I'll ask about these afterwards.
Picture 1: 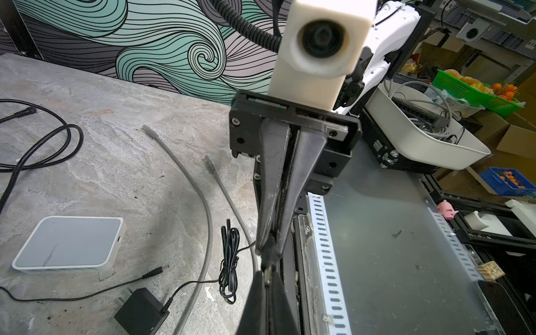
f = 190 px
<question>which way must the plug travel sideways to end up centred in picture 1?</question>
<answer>Right</answer>
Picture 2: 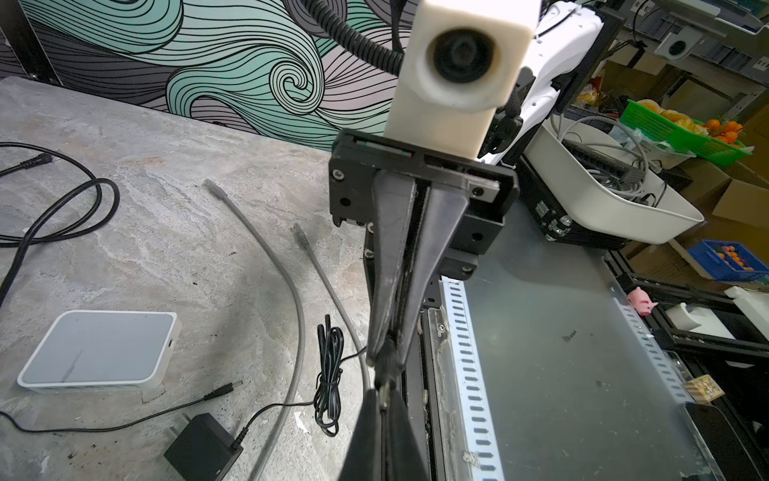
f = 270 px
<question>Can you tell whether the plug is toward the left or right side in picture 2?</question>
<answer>Left</answer>
